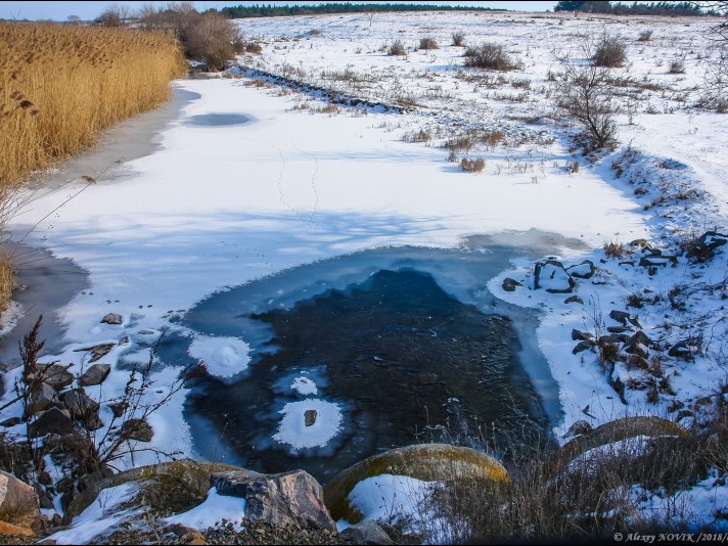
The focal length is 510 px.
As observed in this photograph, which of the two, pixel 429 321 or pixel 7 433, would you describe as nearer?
pixel 7 433

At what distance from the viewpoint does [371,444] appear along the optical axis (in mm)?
3805

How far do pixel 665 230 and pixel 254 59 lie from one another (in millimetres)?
24301

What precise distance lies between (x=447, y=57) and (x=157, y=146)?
65.8 ft

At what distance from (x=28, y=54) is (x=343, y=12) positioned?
62990 millimetres

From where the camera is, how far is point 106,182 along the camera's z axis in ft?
28.0

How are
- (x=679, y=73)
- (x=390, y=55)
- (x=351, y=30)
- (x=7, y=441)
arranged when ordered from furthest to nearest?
(x=351, y=30) → (x=390, y=55) → (x=679, y=73) → (x=7, y=441)

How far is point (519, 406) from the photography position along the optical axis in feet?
14.0

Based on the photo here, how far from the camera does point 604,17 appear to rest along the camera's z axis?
45.1 meters

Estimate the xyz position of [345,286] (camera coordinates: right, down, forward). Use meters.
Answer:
(-0.22, 0.16, 5.91)

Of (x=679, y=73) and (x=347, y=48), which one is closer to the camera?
(x=679, y=73)

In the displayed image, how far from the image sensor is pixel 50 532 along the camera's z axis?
7.72 ft

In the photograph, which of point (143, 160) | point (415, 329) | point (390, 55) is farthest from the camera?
point (390, 55)

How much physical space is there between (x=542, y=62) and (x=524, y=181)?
18.3 meters

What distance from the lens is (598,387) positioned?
4.47 meters

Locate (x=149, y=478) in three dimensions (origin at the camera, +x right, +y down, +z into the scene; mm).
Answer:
(-1172, 1125, 2822)

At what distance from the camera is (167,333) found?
4861mm

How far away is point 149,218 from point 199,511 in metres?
5.63

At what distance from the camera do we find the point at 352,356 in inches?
187

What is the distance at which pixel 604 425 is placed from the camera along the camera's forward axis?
355 cm

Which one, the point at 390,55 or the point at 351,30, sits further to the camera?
the point at 351,30

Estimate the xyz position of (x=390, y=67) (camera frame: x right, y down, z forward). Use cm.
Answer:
(125, -967, 2390)

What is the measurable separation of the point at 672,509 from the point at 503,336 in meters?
2.81
